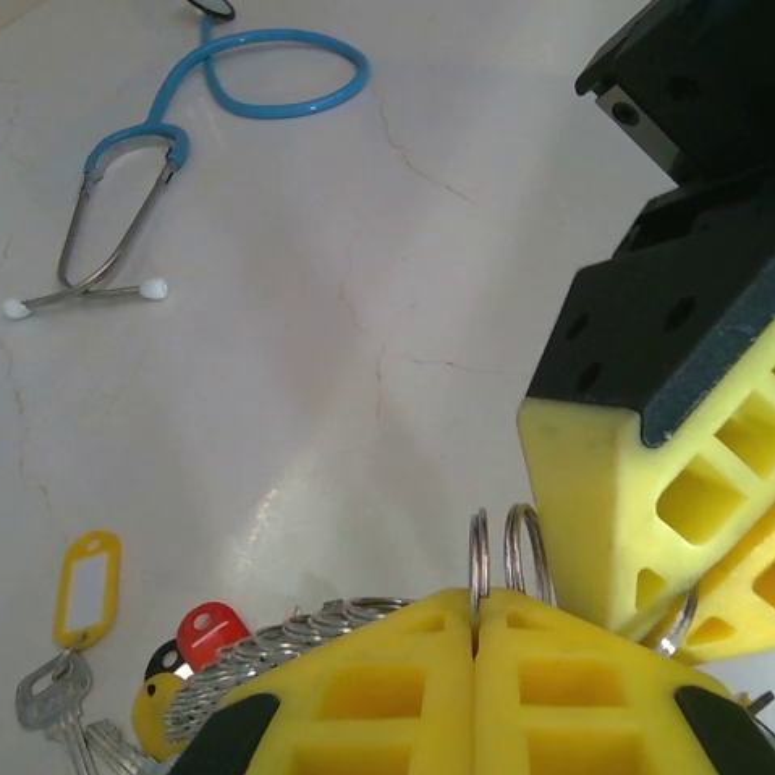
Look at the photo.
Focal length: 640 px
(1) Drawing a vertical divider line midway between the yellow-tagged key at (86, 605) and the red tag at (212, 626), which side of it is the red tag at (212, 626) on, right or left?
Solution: right
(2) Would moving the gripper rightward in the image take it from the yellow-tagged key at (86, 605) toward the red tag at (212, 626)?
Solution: yes
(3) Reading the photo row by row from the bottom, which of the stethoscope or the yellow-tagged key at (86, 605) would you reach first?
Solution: the yellow-tagged key
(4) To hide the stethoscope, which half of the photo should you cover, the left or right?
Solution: left
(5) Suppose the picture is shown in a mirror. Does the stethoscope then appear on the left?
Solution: no
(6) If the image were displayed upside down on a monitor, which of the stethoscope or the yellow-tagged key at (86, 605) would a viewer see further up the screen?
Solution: the yellow-tagged key
